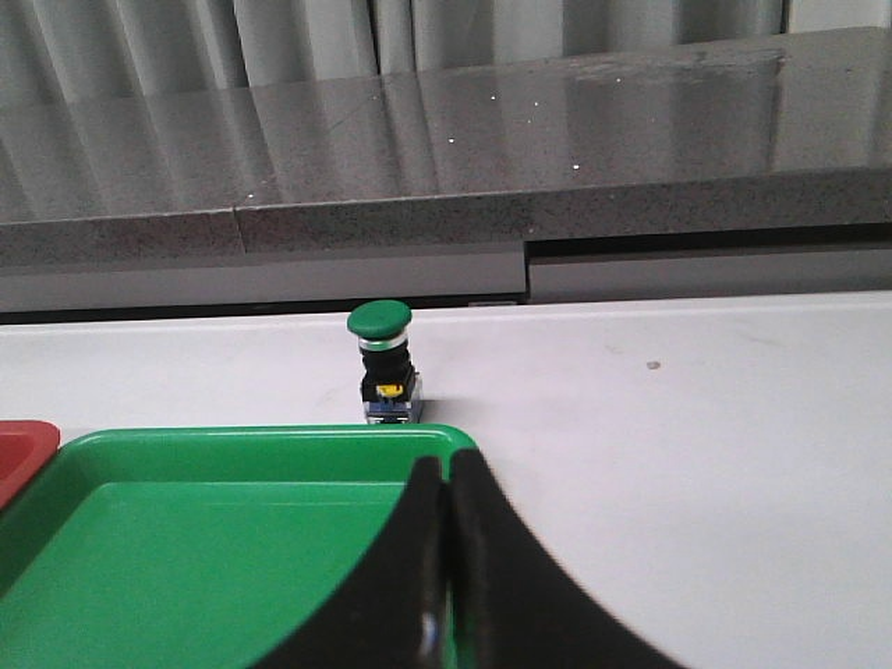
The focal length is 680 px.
How far is the green button laterally from where the fingertips are? Left: 41 millimeters
How far is the green tray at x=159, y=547 laterally from where the fingertips are? Left: 152 millimeters
Estimate the camera's range to the green button. 398 millimeters
What's the camera's distance to the green tray? 362 millimeters
